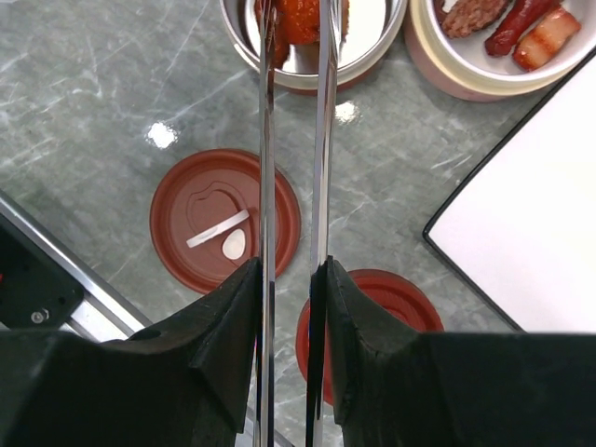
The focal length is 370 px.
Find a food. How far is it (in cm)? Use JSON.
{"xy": [545, 41], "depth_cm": 22.2}
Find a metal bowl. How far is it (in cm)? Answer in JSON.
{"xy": [375, 19], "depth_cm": 24.9}
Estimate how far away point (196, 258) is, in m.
0.281
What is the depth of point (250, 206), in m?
0.275
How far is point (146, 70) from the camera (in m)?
0.280
